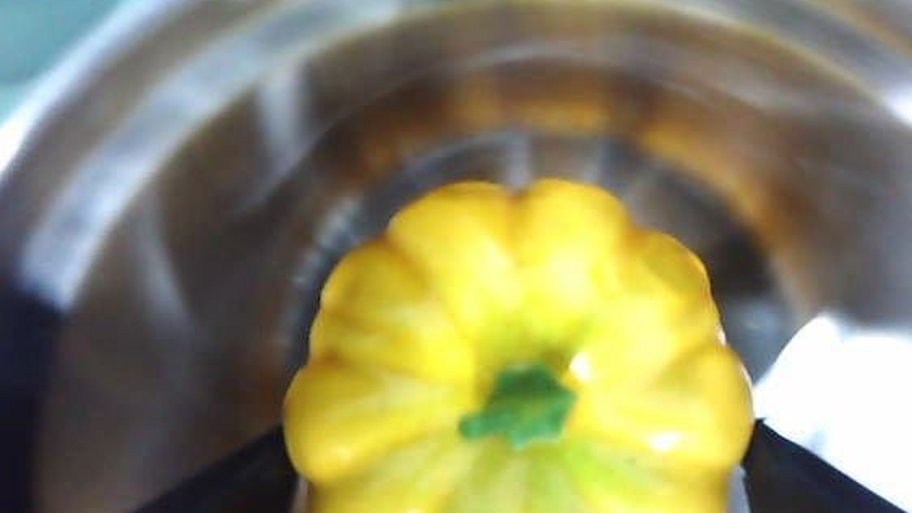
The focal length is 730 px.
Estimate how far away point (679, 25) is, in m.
0.14
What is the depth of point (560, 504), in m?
0.10
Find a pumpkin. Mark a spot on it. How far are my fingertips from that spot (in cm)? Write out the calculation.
Where the fingertips would meet: pixel (524, 447), depth ≈ 12.3 cm
Pumpkin: pixel (518, 408), depth ≈ 9.7 cm
Ahead = object depth − fingertip depth = 9.7 − 12.3 = -2.6 cm
Right of the fingertips ≈ -0.1 cm
Down from the fingertips ≈ -1.1 cm
Straight-line distance = √(ahead² + right² + down²) = √((-2.6)² + (-0.1)² + (-1.1)²) = 2.8 cm
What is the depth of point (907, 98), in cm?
14.0
